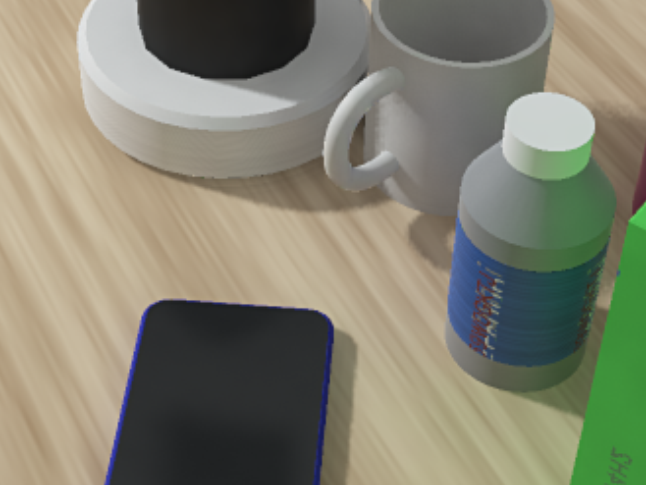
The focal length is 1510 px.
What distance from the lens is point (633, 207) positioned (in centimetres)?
63.3

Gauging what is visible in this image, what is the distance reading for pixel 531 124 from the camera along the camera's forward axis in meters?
0.504

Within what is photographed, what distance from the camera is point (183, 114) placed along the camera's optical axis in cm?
61.9

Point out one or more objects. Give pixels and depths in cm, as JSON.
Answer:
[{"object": "bottle", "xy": [529, 248], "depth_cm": 51.2}]

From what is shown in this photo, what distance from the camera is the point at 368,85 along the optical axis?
57.8 centimetres

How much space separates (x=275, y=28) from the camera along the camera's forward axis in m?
0.623

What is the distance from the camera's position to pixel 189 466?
1.740 feet

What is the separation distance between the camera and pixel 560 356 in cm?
55.6

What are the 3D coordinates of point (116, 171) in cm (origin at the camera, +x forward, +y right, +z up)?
(64.4, -8.8, 3.0)

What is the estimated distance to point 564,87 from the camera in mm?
690
